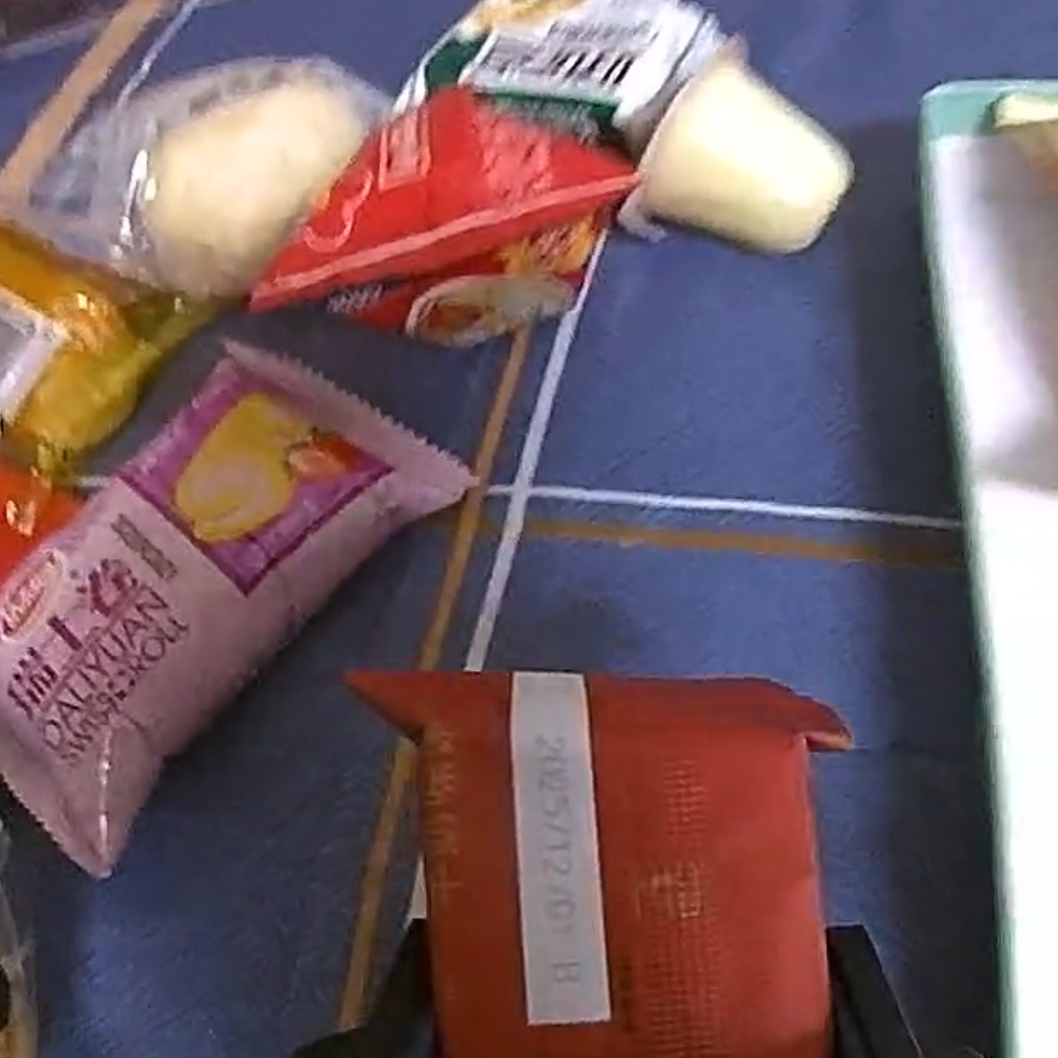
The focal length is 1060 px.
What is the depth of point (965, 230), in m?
0.20
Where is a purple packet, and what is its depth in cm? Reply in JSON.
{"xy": [194, 596], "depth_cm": 17.9}
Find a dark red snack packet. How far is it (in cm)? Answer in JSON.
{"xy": [634, 974], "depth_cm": 10.1}
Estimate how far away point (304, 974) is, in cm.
18.1
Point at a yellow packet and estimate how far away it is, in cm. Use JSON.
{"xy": [18, 333], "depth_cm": 20.8}
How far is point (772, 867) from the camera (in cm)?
10.4
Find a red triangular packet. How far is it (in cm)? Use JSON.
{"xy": [451, 214], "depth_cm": 18.1}
